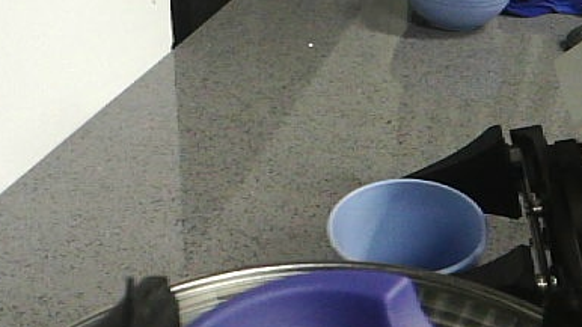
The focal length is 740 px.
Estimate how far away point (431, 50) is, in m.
0.843
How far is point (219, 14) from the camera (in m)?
0.879
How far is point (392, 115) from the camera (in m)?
0.706
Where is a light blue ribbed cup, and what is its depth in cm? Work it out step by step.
Location: (404, 222)
Opposite edges: (330, 213), (486, 233)
Span in pixels = sqrt((486 - 330)^2 + (233 - 213)^2) = 157 px
Physical span: about 8.2 cm
Depth = focal length * physical span / span in pixels = 740 * 8.2 / 157 = 38.6 cm
